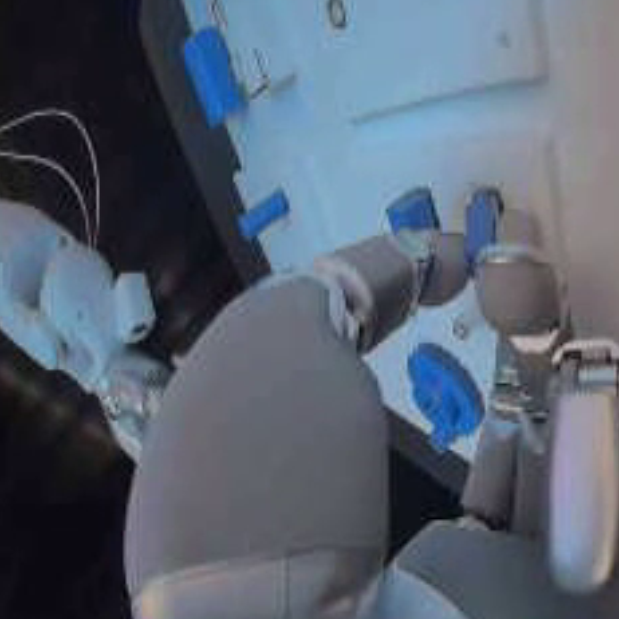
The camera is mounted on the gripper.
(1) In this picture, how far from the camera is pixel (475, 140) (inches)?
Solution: 4.6
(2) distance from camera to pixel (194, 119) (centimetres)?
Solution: 46.3
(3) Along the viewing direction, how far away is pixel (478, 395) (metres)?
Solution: 0.198
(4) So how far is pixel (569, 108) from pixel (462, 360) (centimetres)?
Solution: 14.2
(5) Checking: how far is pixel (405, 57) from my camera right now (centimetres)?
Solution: 12.3
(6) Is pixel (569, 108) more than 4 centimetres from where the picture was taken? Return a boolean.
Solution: True
